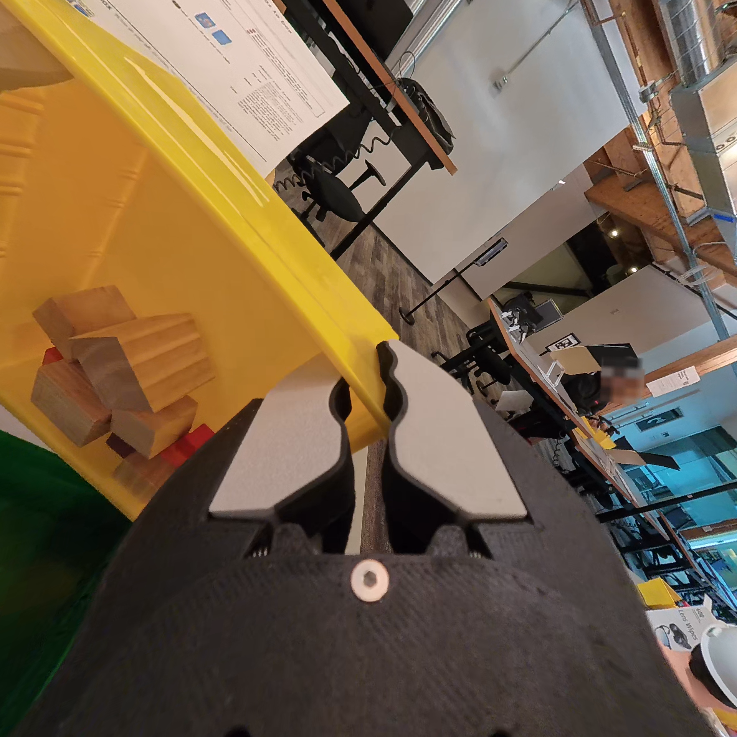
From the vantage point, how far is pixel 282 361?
21.1cm

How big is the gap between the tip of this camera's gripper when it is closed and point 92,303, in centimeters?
19.3

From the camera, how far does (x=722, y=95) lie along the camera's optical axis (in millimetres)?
2138

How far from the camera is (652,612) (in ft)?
3.84

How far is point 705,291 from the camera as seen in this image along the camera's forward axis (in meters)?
4.38

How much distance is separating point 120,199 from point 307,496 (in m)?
0.22

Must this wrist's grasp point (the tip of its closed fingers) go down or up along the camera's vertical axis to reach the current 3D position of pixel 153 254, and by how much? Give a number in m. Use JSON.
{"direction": "up", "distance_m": 0.064}

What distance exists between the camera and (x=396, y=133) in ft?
4.42

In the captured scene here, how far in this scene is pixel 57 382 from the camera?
19.6 centimetres

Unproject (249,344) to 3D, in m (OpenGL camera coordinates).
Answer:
(-0.081, 0.016, -0.212)

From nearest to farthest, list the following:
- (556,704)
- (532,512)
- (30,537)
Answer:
(556,704) < (532,512) < (30,537)

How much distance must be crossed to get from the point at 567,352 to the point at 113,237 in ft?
8.60

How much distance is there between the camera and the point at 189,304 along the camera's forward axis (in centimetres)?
21.0

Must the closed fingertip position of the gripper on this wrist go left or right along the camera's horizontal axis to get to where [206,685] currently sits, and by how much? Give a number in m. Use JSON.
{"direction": "left", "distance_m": 0.021}

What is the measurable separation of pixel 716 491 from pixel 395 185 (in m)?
3.73

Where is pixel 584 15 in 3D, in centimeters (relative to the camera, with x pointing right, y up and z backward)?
(213.9, 349.0, -305.8)

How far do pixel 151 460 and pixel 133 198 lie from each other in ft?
0.61

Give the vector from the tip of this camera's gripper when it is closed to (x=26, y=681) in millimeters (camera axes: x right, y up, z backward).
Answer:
(-255, -243, -87)

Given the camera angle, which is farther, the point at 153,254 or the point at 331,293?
the point at 153,254

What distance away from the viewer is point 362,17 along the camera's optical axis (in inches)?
50.25

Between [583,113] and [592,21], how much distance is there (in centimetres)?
80.0

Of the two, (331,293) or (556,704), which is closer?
(556,704)

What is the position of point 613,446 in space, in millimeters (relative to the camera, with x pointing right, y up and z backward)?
(2347, -750, -2956)

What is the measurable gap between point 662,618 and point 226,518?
1789 millimetres

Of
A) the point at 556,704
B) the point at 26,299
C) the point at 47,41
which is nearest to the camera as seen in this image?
the point at 556,704

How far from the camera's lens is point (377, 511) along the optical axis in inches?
63.02

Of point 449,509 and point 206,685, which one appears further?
point 449,509
